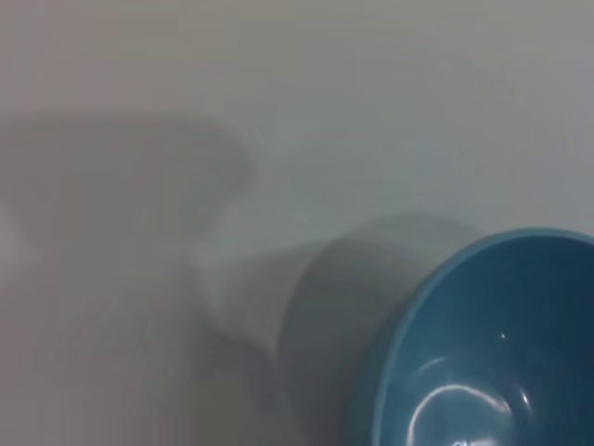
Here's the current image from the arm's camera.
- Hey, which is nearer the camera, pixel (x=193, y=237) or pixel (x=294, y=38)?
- Pixel (x=193, y=237).
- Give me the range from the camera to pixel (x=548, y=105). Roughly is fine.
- Around 12 in.
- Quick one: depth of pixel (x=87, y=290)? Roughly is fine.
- Around 8 in.
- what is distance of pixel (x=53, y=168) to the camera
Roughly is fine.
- Around 8 in.
